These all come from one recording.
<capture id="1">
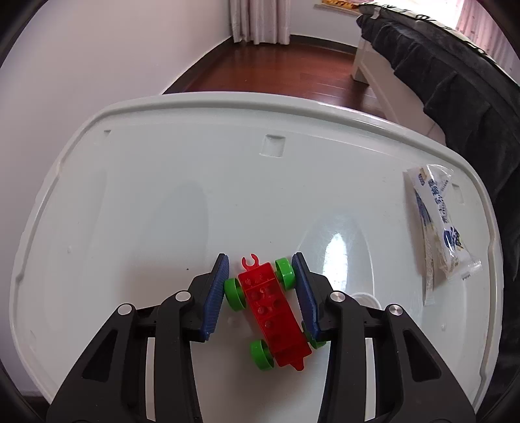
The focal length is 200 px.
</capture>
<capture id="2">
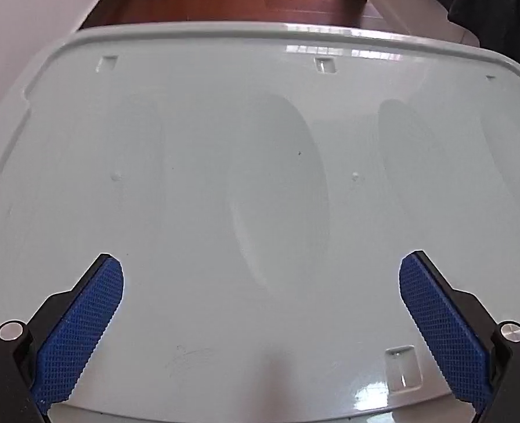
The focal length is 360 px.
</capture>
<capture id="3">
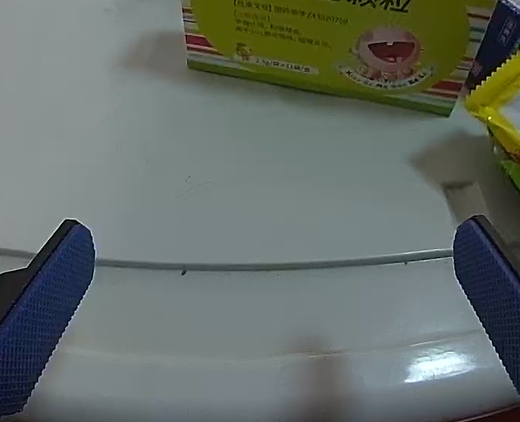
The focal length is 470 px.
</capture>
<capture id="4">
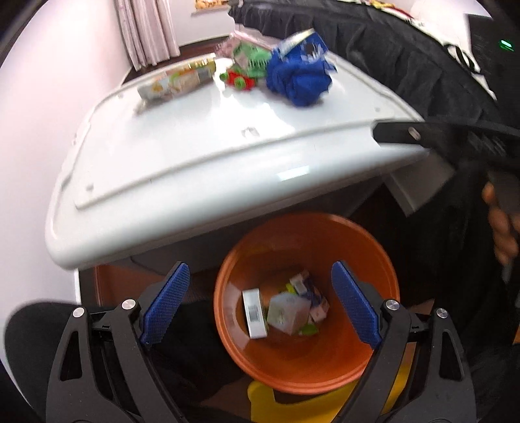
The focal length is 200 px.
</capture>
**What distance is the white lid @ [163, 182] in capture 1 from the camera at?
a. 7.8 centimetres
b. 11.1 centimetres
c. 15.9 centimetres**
c

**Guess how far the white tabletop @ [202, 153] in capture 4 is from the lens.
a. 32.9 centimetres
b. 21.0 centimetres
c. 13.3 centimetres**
b

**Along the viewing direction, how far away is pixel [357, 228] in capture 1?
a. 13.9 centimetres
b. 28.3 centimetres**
a

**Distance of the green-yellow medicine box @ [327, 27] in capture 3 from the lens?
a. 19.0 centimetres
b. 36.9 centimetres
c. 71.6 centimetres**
a

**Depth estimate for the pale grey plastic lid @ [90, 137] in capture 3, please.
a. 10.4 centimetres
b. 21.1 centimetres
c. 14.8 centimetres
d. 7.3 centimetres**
b

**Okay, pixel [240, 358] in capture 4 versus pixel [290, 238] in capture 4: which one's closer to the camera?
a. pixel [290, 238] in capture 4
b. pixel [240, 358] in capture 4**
b

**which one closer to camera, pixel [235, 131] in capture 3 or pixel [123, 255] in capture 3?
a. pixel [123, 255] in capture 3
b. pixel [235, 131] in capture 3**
a

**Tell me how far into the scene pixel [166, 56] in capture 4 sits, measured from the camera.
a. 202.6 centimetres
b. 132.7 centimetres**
b

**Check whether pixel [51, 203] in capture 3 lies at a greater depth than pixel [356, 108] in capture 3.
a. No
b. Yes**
a

